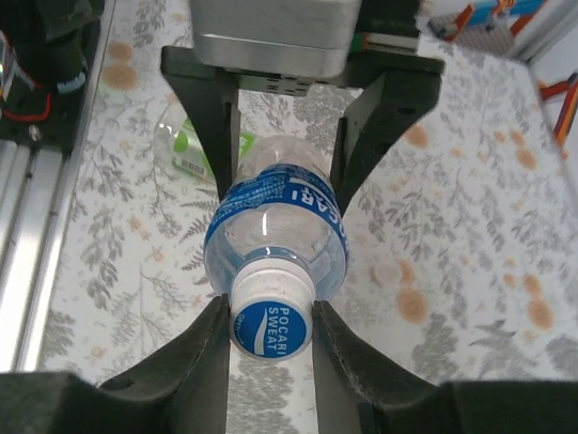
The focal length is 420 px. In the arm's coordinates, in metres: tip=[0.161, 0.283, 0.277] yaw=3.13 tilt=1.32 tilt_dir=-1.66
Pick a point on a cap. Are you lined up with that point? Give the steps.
Cap: pixel (271, 322)
Going straight down, the gripper lands at: (273, 308)
Offset right in the picture: about -0.002 m
Offset up in the picture: about -0.007 m
Picture right, in the arm's axes = (cos(yaw), sin(yaw)) = (cos(3.13), sin(3.13)) = (-1.000, 0.012)
Picture up, in the arm's axes = (-sin(yaw), cos(yaw)) = (-0.012, -1.000)
Move = offset right * picture right + offset up * picture up = -0.002 * (-1.000, 0.012) + (-0.007) * (-0.012, -1.000) = (0.002, 0.007) m
Target = tip + move = (0.161, 0.283) + (0.002, 0.007) = (0.163, 0.290) m
Length of the move = sqrt(0.002^2 + 0.007^2) = 0.007 m
Lined up (within 0.02 m)? 0.007 < 0.02, so yes
